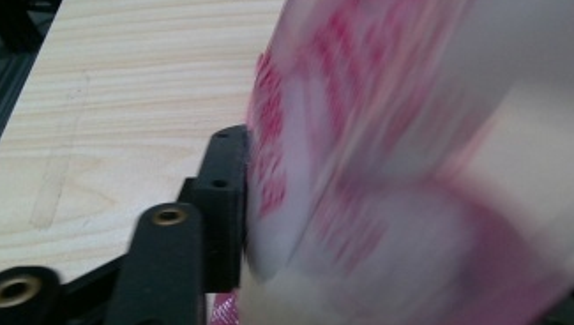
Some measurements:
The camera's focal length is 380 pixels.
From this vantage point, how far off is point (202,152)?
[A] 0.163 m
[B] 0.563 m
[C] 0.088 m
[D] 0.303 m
[A]
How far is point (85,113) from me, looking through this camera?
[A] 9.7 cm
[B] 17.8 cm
[B]
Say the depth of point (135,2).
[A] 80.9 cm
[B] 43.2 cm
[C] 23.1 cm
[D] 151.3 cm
[C]
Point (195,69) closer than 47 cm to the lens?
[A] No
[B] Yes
[B]
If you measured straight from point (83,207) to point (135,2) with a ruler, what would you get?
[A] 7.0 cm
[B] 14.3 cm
[B]
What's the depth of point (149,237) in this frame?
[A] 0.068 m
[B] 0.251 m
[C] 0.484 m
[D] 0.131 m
[A]
